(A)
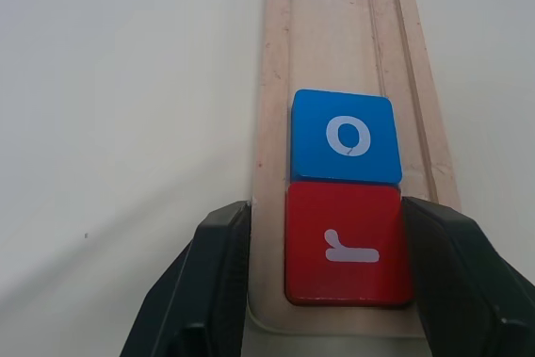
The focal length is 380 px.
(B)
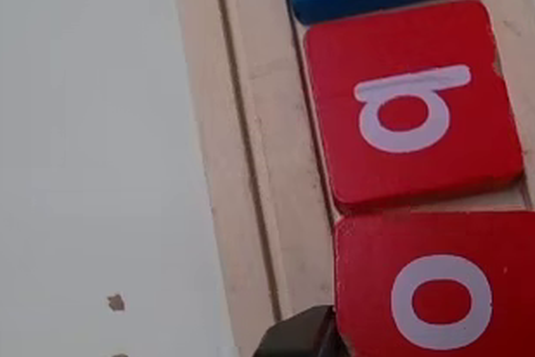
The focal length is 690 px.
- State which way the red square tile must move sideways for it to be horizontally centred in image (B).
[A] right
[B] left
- B
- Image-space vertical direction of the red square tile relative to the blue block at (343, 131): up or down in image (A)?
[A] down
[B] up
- A
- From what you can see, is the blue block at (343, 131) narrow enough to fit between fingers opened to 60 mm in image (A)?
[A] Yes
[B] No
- A
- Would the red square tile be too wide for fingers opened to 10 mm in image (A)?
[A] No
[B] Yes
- B
